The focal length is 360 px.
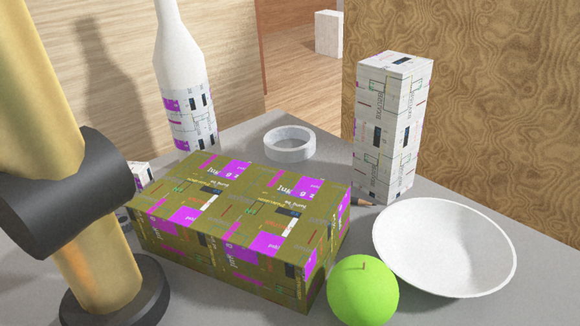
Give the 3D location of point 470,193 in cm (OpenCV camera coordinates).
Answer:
(38.8, 6.6, 77.7)

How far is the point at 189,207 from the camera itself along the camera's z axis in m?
0.423

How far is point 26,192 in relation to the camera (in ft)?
0.855

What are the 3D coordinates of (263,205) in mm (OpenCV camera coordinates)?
(-30, 49, 419)

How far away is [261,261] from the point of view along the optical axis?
1.203 feet

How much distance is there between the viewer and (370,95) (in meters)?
0.460

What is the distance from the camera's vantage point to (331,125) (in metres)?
2.002

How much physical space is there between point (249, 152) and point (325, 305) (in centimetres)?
34.0

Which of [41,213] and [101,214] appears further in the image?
[101,214]

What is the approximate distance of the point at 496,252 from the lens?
41.4 cm

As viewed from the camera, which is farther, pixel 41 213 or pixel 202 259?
pixel 202 259

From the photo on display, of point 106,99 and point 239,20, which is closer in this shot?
point 106,99

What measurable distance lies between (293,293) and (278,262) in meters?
0.043

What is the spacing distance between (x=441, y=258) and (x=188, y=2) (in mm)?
591

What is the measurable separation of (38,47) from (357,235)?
0.388 meters

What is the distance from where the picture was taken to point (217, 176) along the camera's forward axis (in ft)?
1.548

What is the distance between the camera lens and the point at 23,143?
0.830 ft
